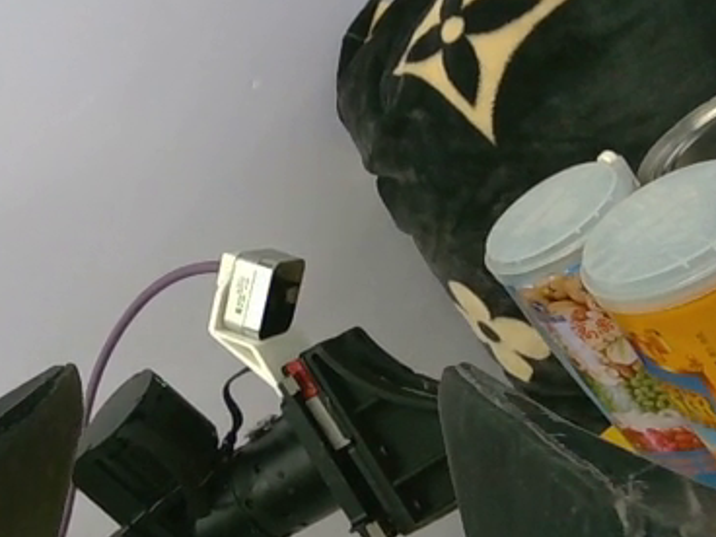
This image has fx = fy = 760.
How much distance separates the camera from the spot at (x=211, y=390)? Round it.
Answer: 31 in
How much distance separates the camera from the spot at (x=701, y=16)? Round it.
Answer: 19 in
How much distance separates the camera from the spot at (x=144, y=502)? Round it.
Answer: 16 in
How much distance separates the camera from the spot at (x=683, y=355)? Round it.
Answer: 10 in
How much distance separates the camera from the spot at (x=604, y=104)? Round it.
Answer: 19 in
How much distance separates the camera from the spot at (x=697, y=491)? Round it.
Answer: 3 in
